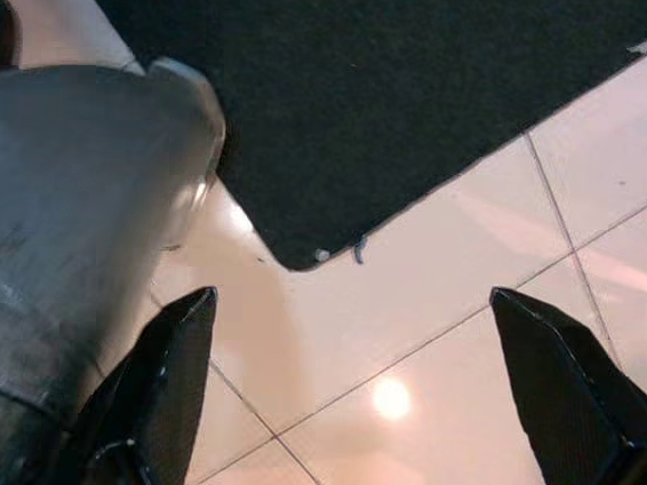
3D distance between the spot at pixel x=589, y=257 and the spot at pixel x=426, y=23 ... 451 mm
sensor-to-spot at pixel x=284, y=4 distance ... 545 mm
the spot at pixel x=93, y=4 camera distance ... 522 mm
